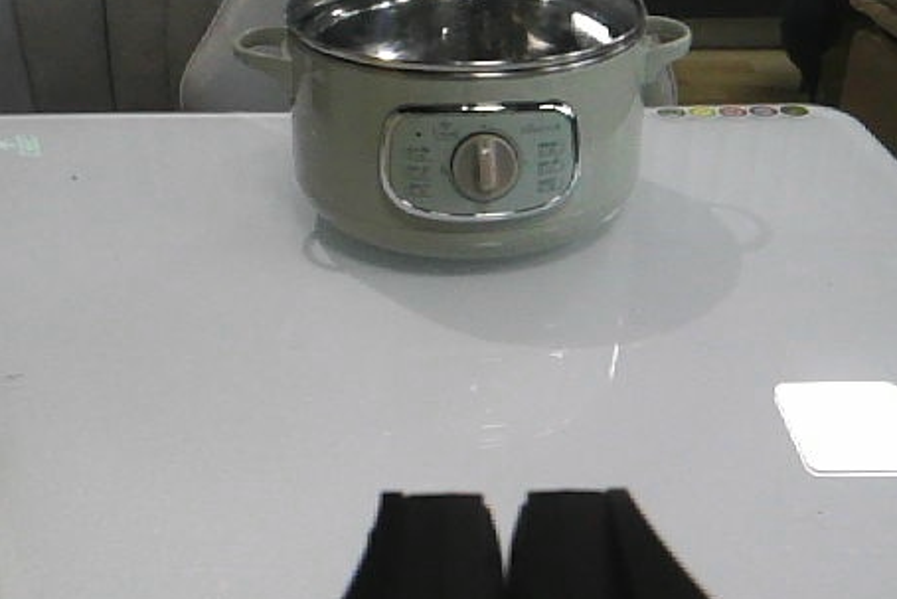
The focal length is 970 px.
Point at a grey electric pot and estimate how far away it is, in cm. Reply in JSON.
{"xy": [465, 87], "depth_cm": 56.4}
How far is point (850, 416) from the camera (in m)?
0.521
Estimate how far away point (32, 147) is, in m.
0.814
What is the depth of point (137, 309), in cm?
60.5
